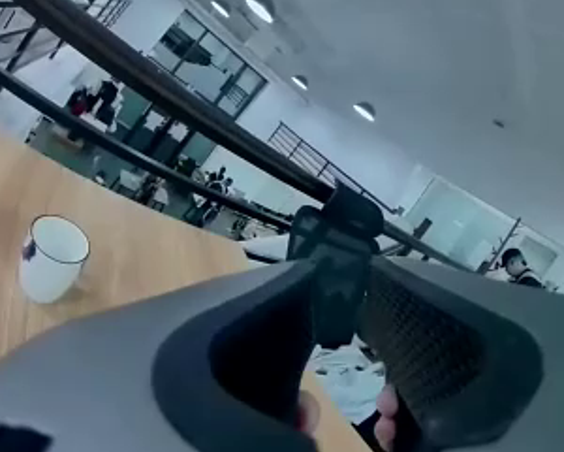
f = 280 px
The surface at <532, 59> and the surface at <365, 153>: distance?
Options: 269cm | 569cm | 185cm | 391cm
391cm
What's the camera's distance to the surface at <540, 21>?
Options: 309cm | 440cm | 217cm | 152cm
152cm
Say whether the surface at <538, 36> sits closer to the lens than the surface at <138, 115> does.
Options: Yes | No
Yes
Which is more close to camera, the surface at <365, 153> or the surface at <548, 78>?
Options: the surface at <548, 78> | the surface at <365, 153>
the surface at <548, 78>
